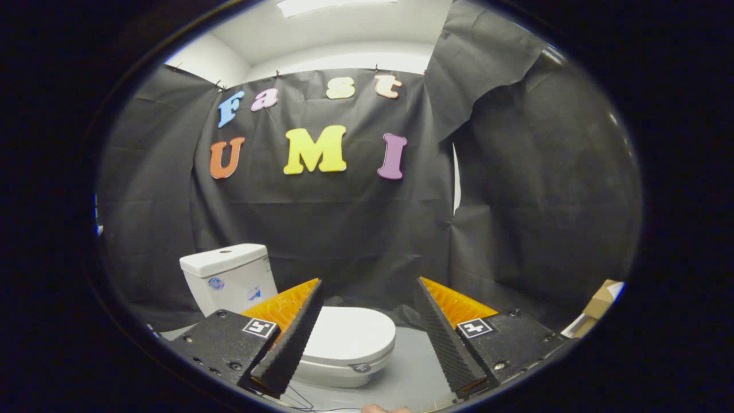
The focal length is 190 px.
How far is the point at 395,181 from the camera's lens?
114.2cm

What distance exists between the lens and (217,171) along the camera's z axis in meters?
1.01

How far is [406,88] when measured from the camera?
111.9 centimetres

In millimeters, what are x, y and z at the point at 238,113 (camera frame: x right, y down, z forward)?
(-1108, -911, 1009)

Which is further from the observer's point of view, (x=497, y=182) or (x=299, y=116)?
(x=299, y=116)

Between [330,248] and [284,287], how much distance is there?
0.51 meters

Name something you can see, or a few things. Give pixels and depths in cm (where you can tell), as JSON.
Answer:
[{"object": "brown cardboard box", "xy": [598, 301]}, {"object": "white tank", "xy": [230, 276], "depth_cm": 42.9}]

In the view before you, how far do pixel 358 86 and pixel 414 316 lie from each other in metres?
1.92

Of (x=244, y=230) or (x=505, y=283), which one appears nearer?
(x=505, y=283)

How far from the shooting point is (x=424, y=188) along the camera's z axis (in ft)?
3.63

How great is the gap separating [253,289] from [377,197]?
2.943ft

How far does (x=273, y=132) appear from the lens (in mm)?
1049

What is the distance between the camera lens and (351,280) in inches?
45.68

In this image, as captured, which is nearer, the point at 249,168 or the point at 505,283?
the point at 505,283

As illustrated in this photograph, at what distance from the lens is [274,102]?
1039 millimetres

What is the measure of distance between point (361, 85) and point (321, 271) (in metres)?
1.57

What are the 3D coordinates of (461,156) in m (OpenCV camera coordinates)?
(0.501, -0.339, 0.916)

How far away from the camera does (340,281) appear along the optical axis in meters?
1.15
